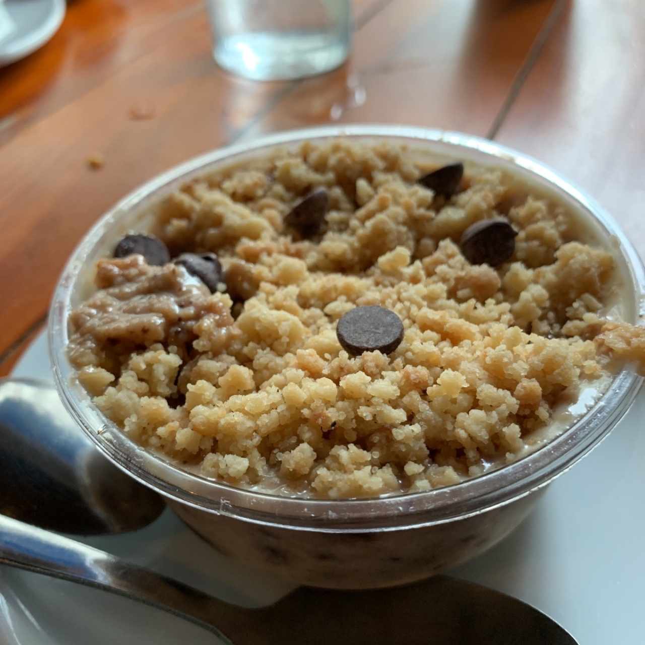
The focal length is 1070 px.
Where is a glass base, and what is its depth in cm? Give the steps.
Pixel: (280, 55)
Endpoints: (213, 57), (348, 53)
Size in the image = sqrt((348 - 213)**2 + (57 - 53)**2) = 135 px
Physical size ~ 5.9 cm
Distance = focal length * physical size / size in the image = 1070 * 5.9 / 135 = 46.8 cm
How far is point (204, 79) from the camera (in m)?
0.474
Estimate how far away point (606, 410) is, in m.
0.267
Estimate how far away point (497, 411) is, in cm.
26.4
